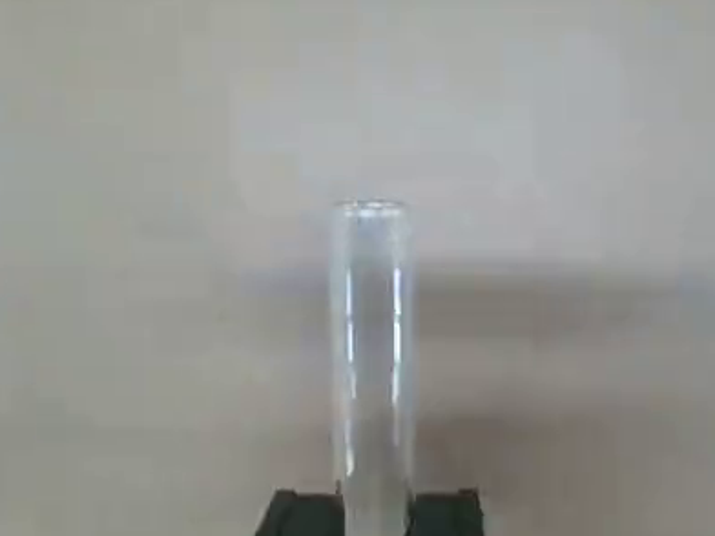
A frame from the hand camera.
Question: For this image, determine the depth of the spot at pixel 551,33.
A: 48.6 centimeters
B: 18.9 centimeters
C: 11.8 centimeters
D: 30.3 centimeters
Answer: D

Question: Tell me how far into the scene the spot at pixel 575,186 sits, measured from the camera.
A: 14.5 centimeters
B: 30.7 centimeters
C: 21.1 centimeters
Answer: B

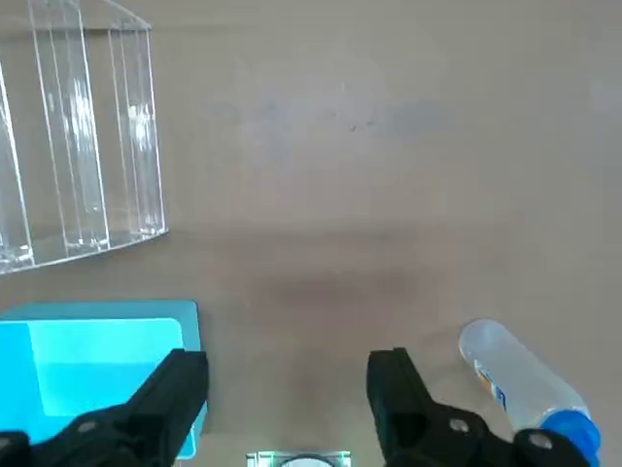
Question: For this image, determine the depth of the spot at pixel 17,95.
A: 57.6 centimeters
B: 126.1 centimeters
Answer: A

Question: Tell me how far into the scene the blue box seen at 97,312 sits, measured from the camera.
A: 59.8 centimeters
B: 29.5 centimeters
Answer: A

